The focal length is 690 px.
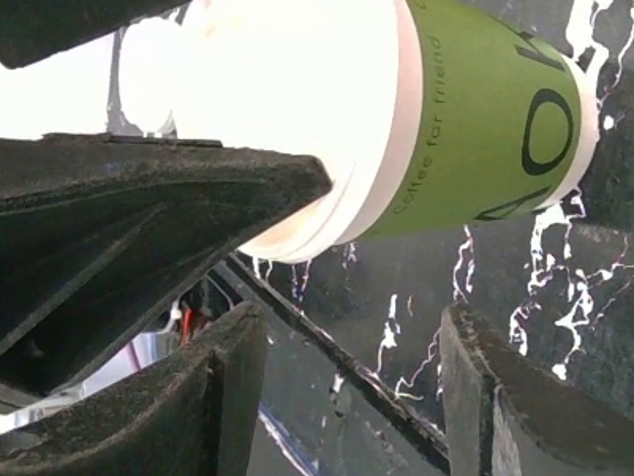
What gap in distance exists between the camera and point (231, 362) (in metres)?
0.117

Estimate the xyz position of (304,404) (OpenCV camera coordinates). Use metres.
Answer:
(-0.006, 0.096, 0.399)

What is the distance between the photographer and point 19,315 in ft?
0.456

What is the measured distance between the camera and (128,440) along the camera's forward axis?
0.251 feet

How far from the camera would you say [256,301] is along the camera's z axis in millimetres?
446

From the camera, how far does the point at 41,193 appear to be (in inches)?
4.66

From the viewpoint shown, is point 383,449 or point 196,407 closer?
point 196,407

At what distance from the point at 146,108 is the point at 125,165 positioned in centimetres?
46.0

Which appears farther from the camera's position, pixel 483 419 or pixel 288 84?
pixel 288 84

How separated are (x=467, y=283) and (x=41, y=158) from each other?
0.197 m

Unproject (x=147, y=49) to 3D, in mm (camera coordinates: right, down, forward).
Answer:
(-132, -149, 558)

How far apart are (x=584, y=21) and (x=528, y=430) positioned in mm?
199

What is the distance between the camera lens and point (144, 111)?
57.2 cm

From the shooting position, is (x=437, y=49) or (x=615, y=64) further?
(x=615, y=64)

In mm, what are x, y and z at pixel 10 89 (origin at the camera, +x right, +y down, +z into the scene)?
(-306, -150, 719)

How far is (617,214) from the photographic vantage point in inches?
8.71

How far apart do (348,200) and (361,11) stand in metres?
0.042

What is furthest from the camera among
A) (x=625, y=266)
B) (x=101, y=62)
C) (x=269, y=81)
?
(x=101, y=62)

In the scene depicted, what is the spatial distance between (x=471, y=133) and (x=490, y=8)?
12.5cm

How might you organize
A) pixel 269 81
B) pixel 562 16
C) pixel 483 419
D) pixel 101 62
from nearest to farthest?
pixel 483 419 < pixel 269 81 < pixel 562 16 < pixel 101 62

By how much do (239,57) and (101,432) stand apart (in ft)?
0.399

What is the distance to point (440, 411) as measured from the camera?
295 mm

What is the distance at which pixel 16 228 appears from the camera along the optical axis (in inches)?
5.11
